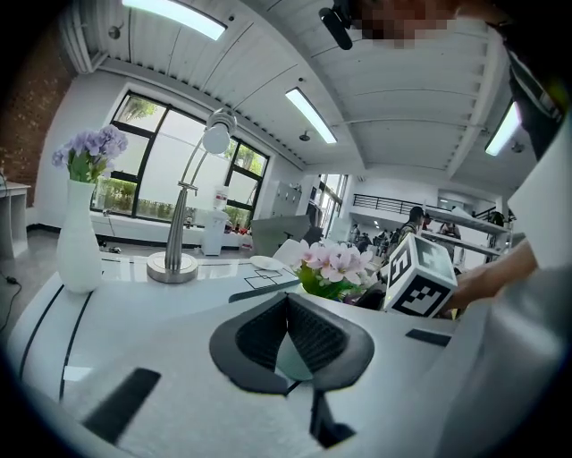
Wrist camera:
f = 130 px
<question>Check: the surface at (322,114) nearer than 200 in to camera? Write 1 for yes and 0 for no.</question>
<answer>1</answer>
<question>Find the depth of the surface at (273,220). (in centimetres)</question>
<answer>~295.8 cm.</answer>
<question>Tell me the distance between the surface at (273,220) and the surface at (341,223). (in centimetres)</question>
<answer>~222.0 cm.</answer>
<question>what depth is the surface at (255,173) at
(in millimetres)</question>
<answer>~3378 mm.</answer>
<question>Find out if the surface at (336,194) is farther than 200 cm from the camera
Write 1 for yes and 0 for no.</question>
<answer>1</answer>
